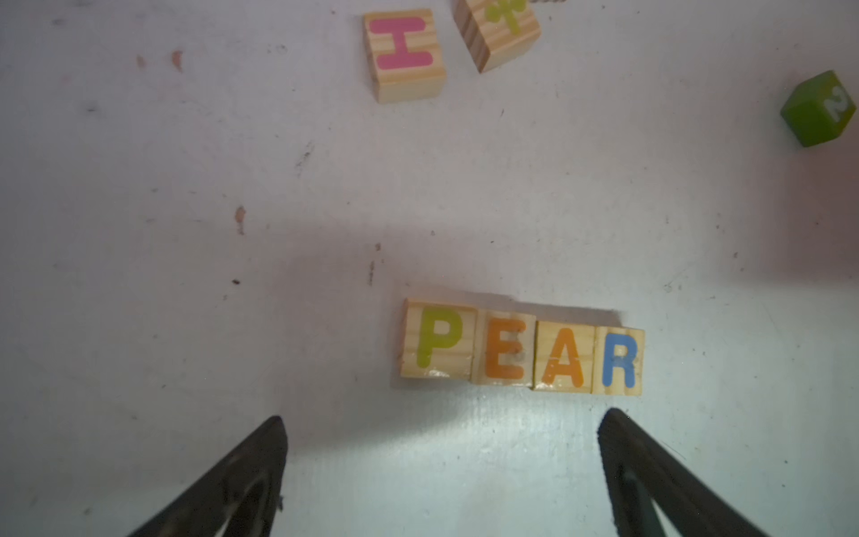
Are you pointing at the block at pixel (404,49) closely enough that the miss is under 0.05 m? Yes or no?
No
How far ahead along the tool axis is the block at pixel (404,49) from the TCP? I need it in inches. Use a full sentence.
The remaining forward travel before the fingers are even with the block at pixel (404,49) is 3.4 in.
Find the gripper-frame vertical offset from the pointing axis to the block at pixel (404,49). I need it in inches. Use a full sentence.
In the gripper frame, the vertical correction needed to align with the block at pixel (404,49) is 4.2 in up.
